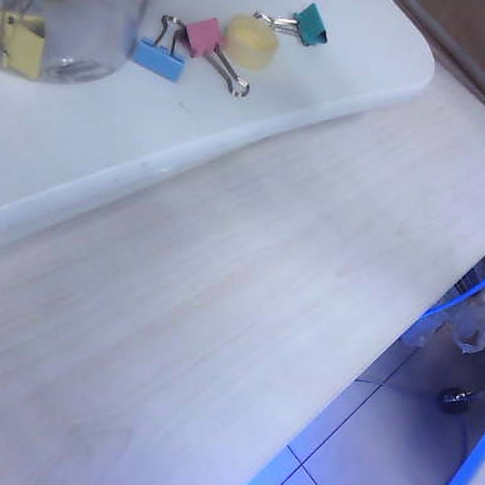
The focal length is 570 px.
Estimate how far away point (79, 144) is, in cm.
26.4
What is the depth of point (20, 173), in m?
0.24
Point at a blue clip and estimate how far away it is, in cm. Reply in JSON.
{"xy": [153, 56], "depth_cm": 30.2}
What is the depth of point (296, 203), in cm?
39.4
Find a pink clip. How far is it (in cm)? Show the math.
Position in the image: (205, 31)
Edges: (201, 22), (208, 52)
Apparent size = √((208 - 201)² + (52 - 22)²) = 31 px
Physical size ≈ 1.7 cm
Depth = focal length · physical size / apparent size = 570 · 1.7 / 31 = 31.3 cm
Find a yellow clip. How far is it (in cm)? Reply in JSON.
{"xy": [21, 35], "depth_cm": 26.5}
